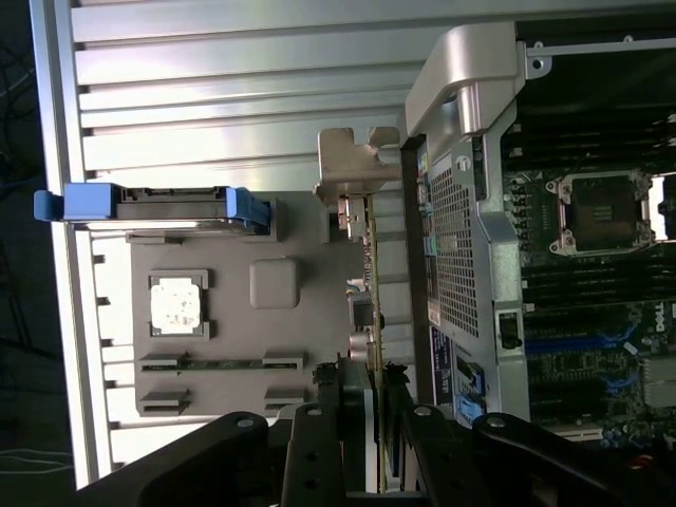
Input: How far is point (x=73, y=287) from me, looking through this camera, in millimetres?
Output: 390 mm
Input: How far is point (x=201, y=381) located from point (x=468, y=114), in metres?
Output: 0.320 m
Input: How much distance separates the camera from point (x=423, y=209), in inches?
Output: 14.3 in
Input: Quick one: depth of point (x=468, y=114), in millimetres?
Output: 232 mm
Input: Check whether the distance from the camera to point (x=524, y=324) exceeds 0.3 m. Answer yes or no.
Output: yes
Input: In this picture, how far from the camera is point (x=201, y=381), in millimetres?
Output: 387 mm
